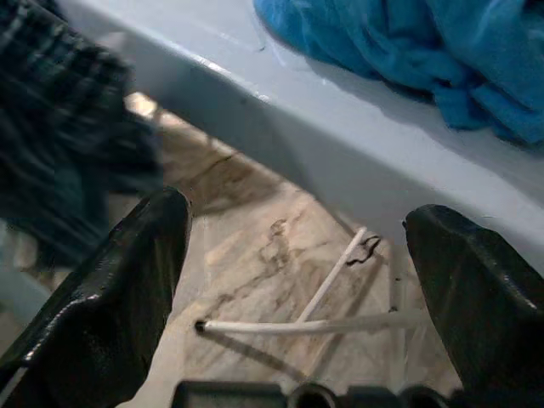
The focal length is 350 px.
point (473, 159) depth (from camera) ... 13.4 centimetres
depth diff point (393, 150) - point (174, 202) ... 4.4 centimetres
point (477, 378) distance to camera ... 7.0 centimetres
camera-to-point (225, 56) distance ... 17.2 centimetres
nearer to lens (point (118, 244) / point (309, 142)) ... point (118, 244)
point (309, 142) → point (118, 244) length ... 10.2 centimetres
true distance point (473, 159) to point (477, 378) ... 9.1 centimetres
